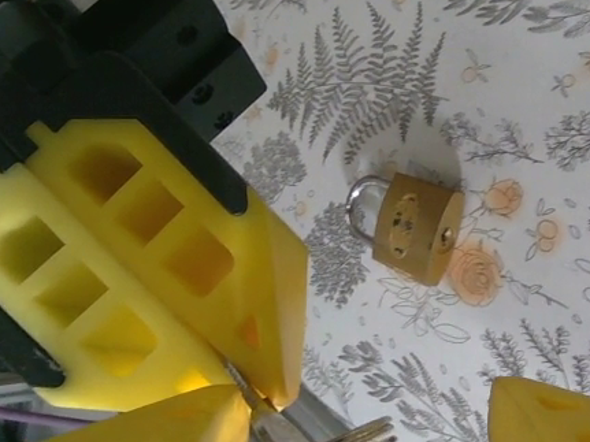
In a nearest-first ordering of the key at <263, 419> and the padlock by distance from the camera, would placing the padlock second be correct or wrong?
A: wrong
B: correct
B

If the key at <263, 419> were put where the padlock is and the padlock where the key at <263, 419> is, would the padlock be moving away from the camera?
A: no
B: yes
A

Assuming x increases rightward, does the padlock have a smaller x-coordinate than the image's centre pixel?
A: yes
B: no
B

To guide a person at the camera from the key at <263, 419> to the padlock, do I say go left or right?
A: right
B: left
A

